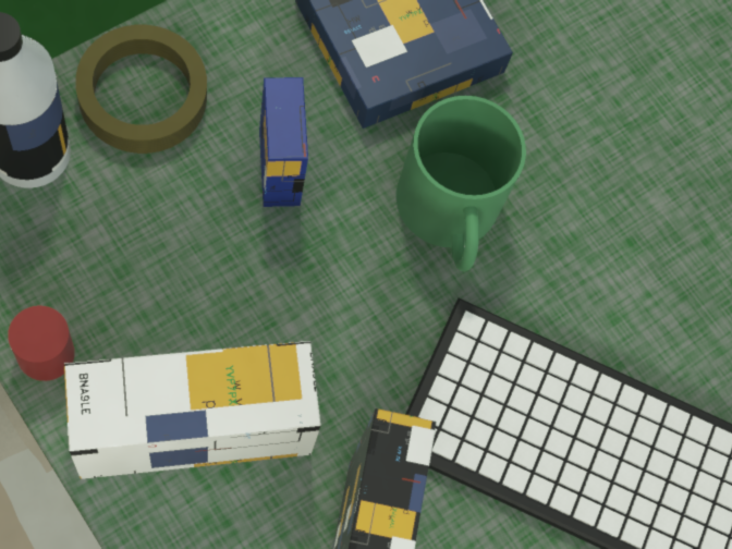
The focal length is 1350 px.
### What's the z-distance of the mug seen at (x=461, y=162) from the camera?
1093 mm.

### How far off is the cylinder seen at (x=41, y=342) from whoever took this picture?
958 mm.

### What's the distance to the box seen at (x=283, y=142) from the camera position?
986 mm.

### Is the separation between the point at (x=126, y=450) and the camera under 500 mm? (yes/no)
No.

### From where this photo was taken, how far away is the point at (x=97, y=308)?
1021 mm.

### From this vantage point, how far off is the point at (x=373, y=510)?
828 mm.

